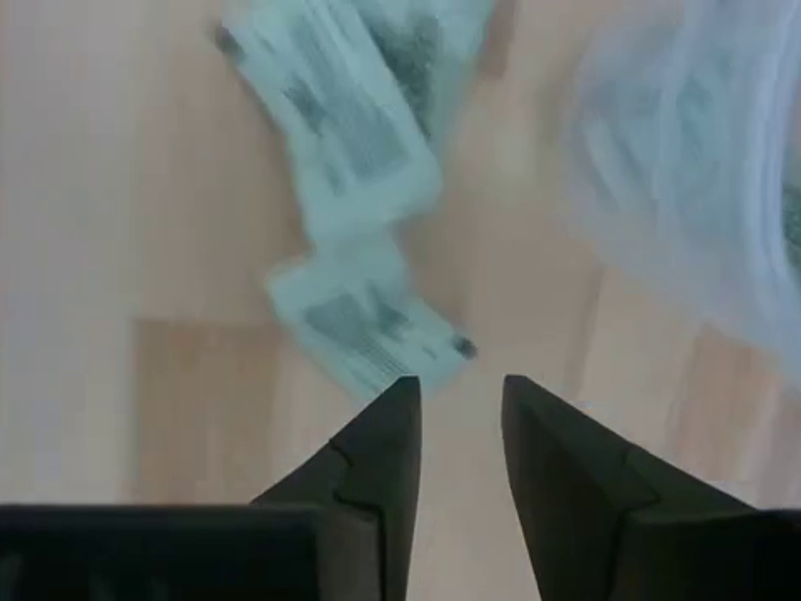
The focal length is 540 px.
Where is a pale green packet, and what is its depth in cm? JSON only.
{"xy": [366, 326], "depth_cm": 15.1}
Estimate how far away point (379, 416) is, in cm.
8.4
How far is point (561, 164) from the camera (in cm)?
16.0
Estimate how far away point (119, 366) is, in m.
0.144
